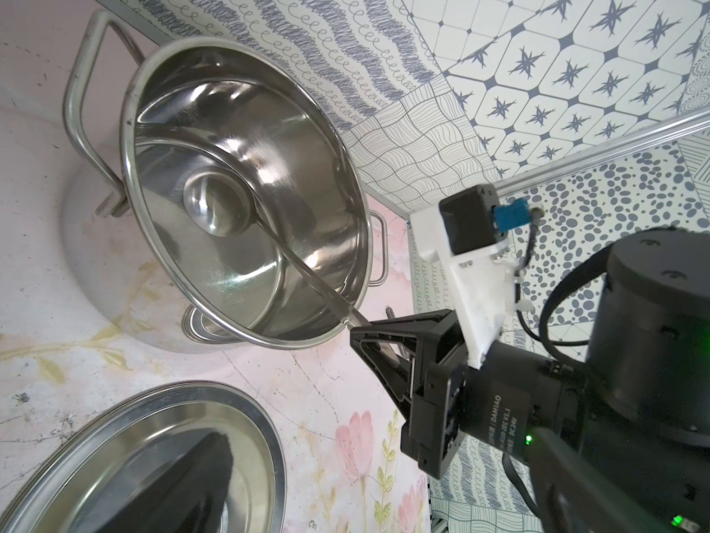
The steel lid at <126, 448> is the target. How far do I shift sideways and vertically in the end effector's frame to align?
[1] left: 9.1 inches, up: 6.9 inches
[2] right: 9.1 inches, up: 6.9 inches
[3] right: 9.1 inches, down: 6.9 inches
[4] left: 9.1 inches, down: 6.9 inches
4

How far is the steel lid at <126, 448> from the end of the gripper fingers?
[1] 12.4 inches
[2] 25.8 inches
1

